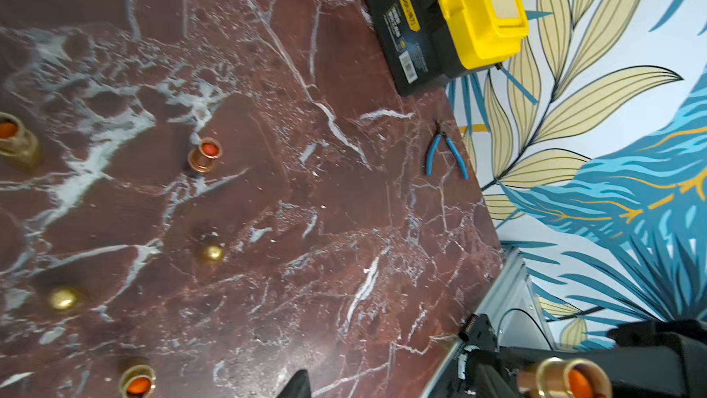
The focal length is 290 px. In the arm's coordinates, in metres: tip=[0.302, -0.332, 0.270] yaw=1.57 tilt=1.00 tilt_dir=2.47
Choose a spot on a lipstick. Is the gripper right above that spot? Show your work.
Lipstick: pixel (566, 384)
Spot straight below the gripper: (203, 323)
Gap right in the image ≈ 0.058 m
Gap up in the image ≈ -0.006 m
Image right, in the arm's axes = (cos(yaw), sin(yaw)) = (cos(1.57), sin(1.57)) = (0.001, 1.000)
Image up, in the arm's axes = (-sin(yaw), cos(yaw)) = (-1.000, 0.001)
Move = gap right * image right + gap up * image up = 0.058 * (0.001, 1.000) + (-0.006) * (-1.000, 0.001) = (0.006, 0.058) m
New position = tip + move = (0.302, -0.332) + (0.006, 0.058) = (0.308, -0.274) m
Distance to move = sqrt(0.006^2 + 0.058^2) = 0.058 m
Lined up (within 0.02 m)? 0.058 >= 0.02, so no
